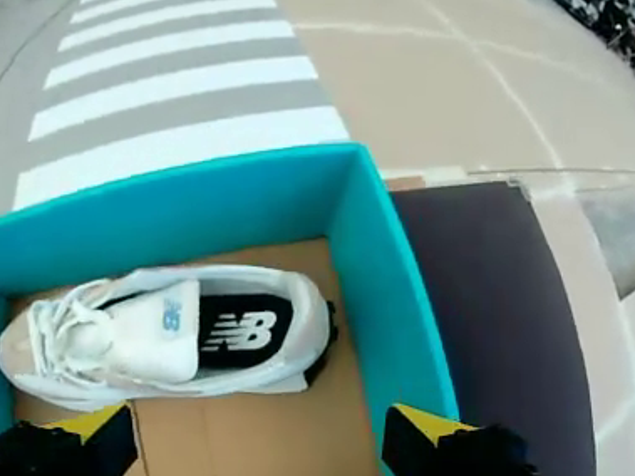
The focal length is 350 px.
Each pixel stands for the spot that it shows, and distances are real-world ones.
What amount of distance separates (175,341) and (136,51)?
6.830 feet

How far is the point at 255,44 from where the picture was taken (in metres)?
1.747

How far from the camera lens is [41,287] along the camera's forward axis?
27.1 centimetres

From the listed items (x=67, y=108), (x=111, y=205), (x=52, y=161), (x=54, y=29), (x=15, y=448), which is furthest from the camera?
(x=54, y=29)

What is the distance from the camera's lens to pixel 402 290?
0.214m

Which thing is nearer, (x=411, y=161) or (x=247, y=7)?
(x=411, y=161)

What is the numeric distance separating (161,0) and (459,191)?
260.8 cm

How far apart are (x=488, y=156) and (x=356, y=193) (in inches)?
64.64

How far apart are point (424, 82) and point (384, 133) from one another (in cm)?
56.2

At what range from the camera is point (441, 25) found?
222.2 centimetres

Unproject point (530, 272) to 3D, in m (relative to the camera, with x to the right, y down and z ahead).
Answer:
(0.274, 0.034, 0.392)

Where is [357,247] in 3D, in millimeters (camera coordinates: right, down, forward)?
(32, 7, 277)

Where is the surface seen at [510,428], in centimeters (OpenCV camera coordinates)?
(22.0, 19.3, 30.3)

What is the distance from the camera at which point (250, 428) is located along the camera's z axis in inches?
10.44

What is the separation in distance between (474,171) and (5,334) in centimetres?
172.9

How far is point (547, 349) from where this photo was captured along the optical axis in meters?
0.350

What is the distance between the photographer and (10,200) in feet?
3.725

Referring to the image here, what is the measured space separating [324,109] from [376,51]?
69.0 centimetres

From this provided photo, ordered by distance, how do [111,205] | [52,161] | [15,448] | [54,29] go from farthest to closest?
[54,29] → [52,161] → [111,205] → [15,448]

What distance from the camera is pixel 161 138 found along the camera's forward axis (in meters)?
1.362

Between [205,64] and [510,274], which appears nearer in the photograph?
[510,274]

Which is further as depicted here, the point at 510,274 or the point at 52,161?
the point at 52,161

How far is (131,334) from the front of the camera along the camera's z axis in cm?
20.0
